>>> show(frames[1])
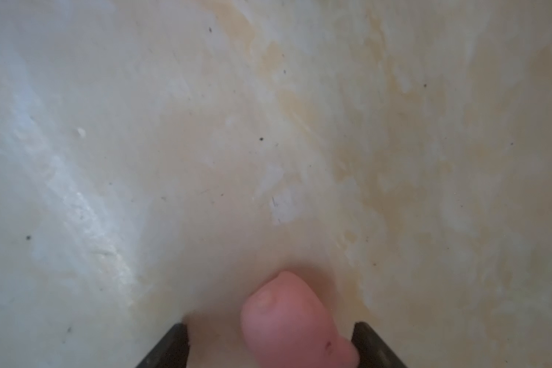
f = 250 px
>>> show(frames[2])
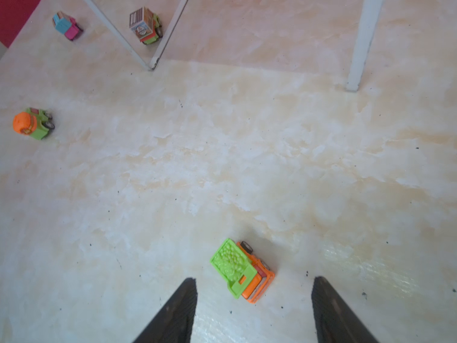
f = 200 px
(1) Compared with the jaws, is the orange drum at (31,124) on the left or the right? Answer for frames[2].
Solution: left
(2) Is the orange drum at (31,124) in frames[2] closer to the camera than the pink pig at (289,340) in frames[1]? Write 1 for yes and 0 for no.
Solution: 0
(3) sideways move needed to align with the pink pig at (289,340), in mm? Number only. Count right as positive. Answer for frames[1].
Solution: +7
